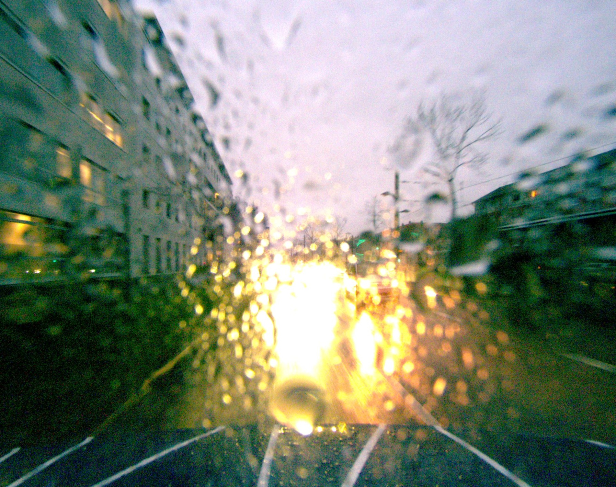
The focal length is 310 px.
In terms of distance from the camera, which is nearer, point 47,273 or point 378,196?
point 47,273

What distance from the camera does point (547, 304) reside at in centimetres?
1034

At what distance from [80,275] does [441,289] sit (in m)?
17.7

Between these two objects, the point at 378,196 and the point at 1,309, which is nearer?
the point at 1,309

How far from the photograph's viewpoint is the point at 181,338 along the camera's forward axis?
20.4ft

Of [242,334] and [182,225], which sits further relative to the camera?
[182,225]

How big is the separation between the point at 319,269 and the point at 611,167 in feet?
134

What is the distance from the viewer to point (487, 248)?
1385 centimetres

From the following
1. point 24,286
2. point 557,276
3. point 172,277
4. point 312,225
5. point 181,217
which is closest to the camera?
point 557,276

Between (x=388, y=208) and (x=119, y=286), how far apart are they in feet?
71.0

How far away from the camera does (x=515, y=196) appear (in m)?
60.7

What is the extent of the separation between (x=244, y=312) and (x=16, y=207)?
955 centimetres

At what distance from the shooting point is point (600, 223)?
9.82 metres

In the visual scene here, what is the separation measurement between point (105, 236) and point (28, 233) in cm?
927

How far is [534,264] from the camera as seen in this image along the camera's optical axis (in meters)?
10.6

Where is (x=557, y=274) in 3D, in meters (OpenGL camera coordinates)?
(7.07, -0.94, -9.68)

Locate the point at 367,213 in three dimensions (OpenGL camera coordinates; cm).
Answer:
(503, 251, -2846)

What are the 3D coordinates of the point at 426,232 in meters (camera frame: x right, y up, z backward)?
(15.31, 1.31, -43.27)

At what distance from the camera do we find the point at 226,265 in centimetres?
6361

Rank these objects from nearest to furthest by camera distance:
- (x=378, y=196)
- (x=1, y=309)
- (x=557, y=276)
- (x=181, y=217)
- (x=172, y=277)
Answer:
(x=1, y=309)
(x=557, y=276)
(x=172, y=277)
(x=378, y=196)
(x=181, y=217)

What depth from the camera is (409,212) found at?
865 inches

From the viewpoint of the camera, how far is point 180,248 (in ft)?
103

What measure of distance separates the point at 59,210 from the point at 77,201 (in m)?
1.27
